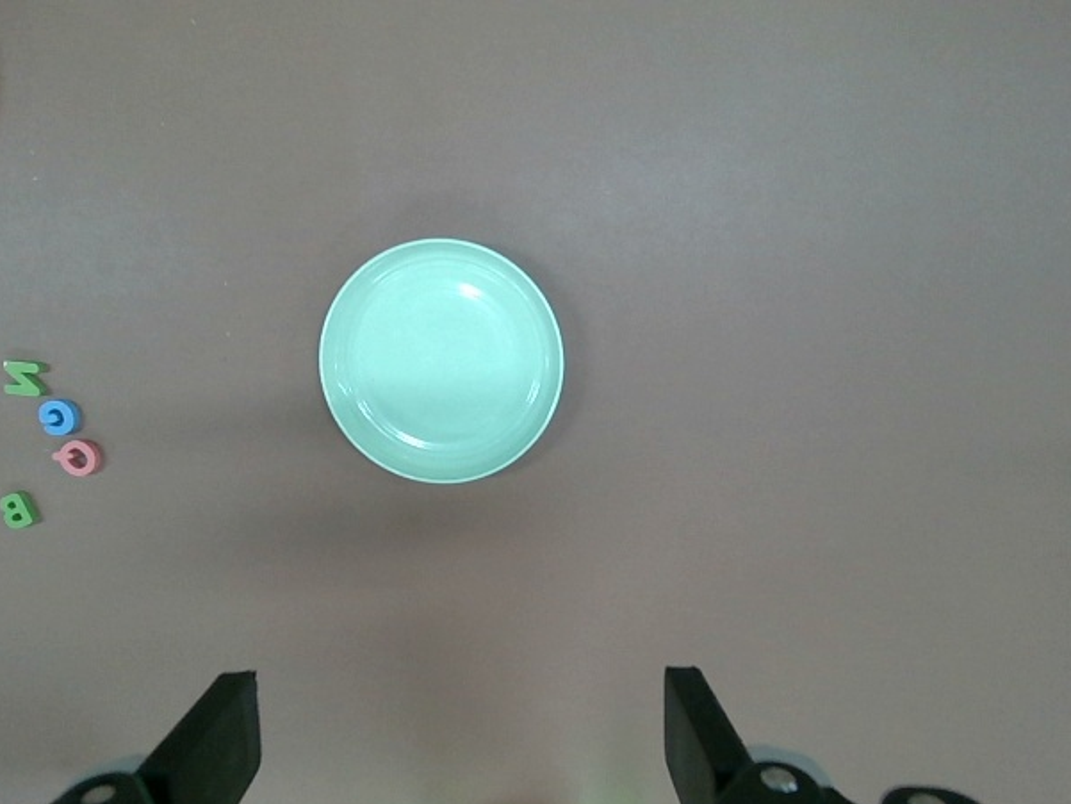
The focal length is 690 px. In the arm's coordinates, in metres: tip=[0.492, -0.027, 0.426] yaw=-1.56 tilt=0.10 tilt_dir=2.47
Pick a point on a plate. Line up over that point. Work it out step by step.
Plate: at (441, 339)
Where the gripper would land: (521, 403)
Gap right in the image ≈ -0.066 m
Gap up in the image ≈ 0.054 m
Image right, in the arm's axes = (cos(yaw), sin(yaw)) = (cos(-1.56), sin(-1.56)) = (0.011, -1.000)
Image up, in the arm's axes = (-sin(yaw), cos(yaw)) = (1.000, 0.011)
Move = gap right × image right + gap up × image up = -0.066 × (0.011, -1.000) + 0.054 × (1.000, 0.011) = (0.053, 0.067) m
New position = tip + move = (0.492, -0.027) + (0.053, 0.067) = (0.545, 0.040) m
Distance to move = √(0.053² + 0.067²) = 0.085 m
Already lined up (within 0.02 m)? 0.085 ≥ 0.02, so no
